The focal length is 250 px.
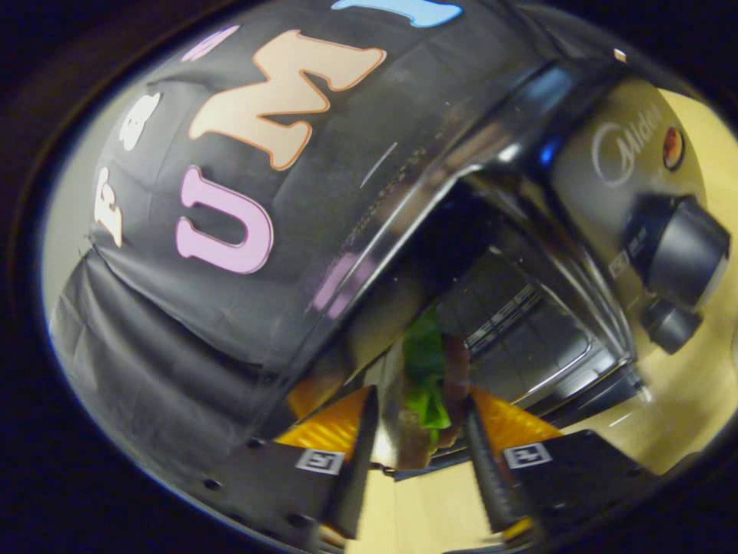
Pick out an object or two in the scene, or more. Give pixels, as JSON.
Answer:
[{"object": "wire rack", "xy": [526, 318]}, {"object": "pale yellow table", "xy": [687, 385]}, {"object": "toaster oven", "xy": [634, 166]}, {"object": "black booth cloth", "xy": [150, 347]}]

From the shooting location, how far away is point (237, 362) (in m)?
0.720

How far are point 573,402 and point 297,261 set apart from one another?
627 mm

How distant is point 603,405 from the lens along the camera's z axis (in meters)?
0.081

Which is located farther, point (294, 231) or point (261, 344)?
point (261, 344)

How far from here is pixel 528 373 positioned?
0.476ft

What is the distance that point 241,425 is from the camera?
55.6 centimetres

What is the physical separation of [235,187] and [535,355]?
2.074ft

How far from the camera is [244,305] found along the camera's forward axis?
697mm

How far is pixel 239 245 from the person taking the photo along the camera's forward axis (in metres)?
0.592

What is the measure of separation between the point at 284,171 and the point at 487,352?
1.710 feet

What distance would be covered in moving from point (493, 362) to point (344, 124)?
506 millimetres

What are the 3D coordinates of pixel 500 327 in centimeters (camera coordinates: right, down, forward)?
(11.0, 4.9, 18.9)

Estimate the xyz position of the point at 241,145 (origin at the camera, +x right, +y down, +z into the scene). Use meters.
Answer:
(-0.291, -0.318, 0.420)

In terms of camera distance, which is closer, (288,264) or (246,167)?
(246,167)

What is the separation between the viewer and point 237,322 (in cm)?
71.8

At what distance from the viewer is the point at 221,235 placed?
1.875 feet

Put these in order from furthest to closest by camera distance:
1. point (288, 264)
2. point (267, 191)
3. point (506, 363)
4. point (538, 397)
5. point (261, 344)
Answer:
point (261, 344) > point (288, 264) > point (267, 191) > point (506, 363) > point (538, 397)
